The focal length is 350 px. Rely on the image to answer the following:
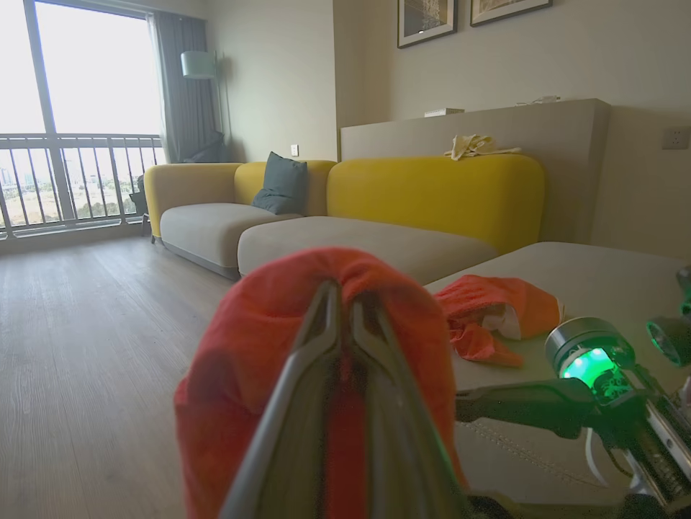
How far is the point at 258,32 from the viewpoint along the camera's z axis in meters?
2.57

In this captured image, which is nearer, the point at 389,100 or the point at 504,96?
the point at 504,96

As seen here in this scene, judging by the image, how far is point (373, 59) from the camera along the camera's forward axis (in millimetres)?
2181

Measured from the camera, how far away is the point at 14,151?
256.7 cm

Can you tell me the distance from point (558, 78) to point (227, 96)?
260.2cm

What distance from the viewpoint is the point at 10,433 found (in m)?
0.87

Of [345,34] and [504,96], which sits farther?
[345,34]

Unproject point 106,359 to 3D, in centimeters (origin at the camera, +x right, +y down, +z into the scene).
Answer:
(-81.2, 33.9, 120.9)

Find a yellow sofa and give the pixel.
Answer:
(437,187)

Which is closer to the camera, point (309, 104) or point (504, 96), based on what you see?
point (504, 96)

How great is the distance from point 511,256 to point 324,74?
1.75 metres

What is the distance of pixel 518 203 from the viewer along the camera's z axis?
49.21 inches

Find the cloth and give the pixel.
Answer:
(242, 361)

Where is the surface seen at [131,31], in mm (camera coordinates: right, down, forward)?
(-1792, -1906, 2862)

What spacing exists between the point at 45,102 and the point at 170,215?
1503 mm

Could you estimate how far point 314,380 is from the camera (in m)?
0.07

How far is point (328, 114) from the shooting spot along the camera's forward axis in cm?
221.2

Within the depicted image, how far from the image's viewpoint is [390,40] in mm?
2061

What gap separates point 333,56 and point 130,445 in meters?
2.13
